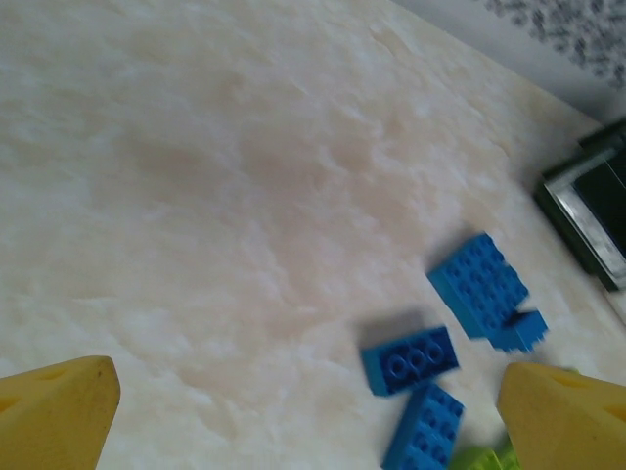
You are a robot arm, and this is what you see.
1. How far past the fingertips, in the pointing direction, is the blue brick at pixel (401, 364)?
Around 13 centimeters to go.
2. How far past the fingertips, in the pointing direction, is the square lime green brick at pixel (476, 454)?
Around 10 centimeters to go.
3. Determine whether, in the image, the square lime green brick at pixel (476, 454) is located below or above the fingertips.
The square lime green brick at pixel (476, 454) appears below the fingertips in the image.
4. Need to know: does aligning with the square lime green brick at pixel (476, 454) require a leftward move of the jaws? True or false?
False
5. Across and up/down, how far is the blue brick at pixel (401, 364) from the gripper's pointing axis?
The gripper should go 6 centimeters right and 12 centimeters down.
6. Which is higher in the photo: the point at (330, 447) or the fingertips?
The fingertips are higher in the photo.
